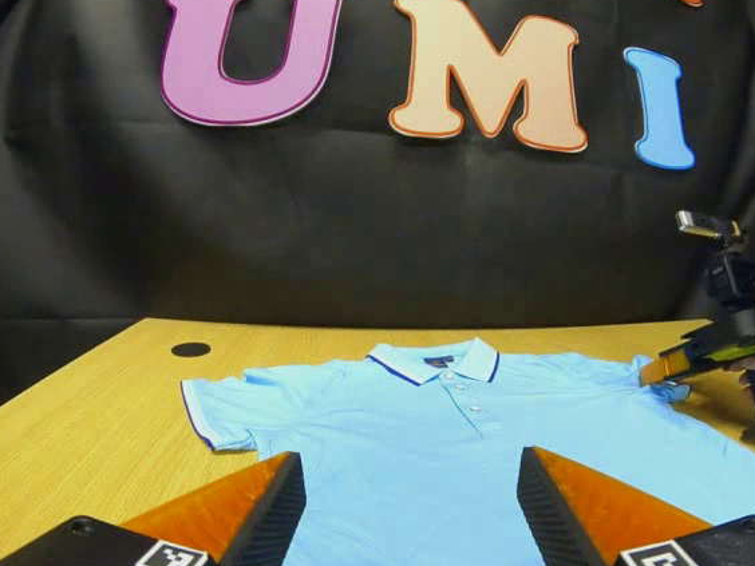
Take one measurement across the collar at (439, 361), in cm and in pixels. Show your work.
Physical size ≈ 14.4 cm
Edges: (382, 364), (498, 359)
Size in the image = √((498 - 382)² + (364 - 359)²) = 116 px
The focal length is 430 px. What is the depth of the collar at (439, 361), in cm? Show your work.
Depth = focal length · physical size / size in the image = 430 · 14.4 / 116 = 53.4 cm
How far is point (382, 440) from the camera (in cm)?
33.2
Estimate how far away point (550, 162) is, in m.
0.650
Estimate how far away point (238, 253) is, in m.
0.599
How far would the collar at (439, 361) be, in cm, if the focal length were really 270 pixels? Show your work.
Depth = focal length · physical size / size in the image = 270 · 14.4 / 116 = 33.5 cm
